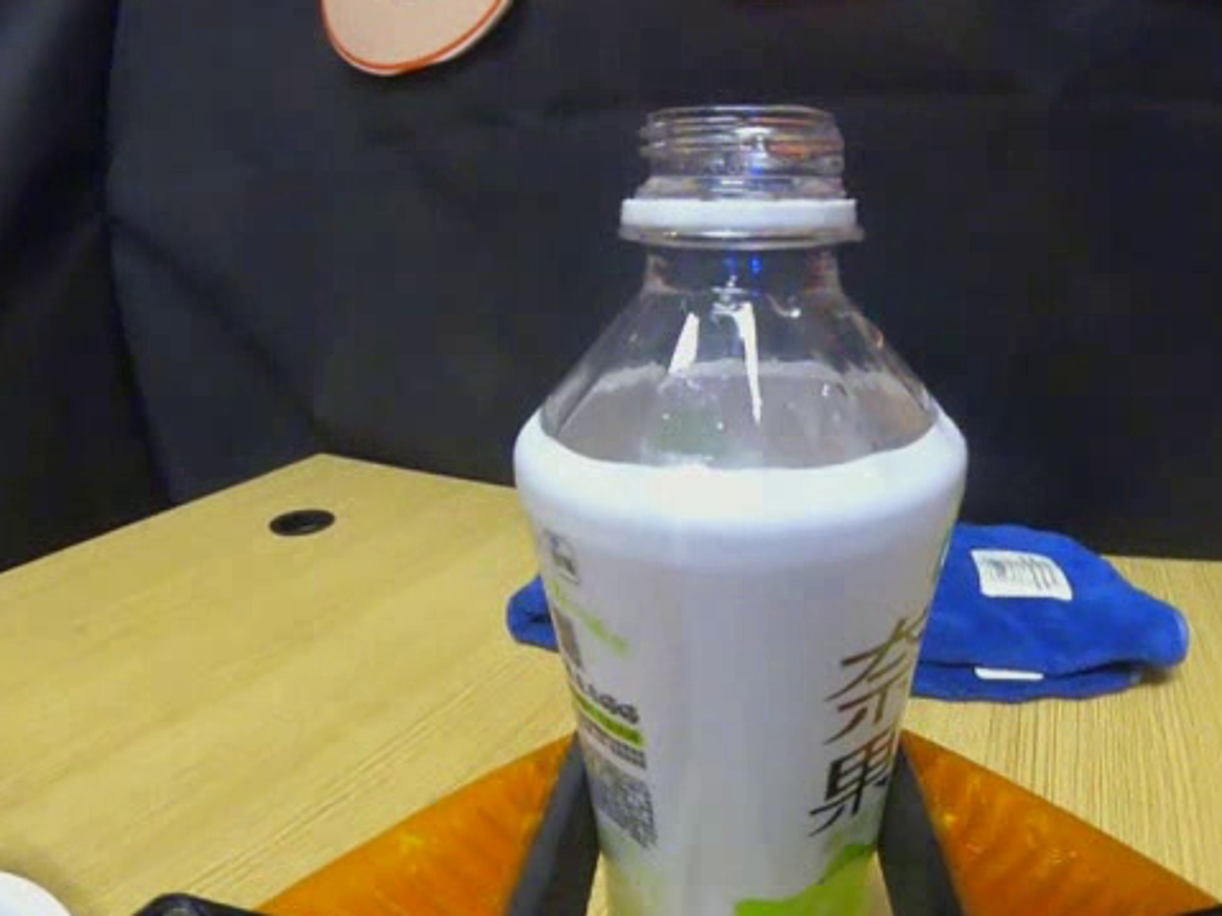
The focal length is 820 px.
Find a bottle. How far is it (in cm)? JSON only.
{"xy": [738, 447], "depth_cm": 8.3}
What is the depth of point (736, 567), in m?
0.080
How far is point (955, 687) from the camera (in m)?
0.338
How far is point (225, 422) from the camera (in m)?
0.715
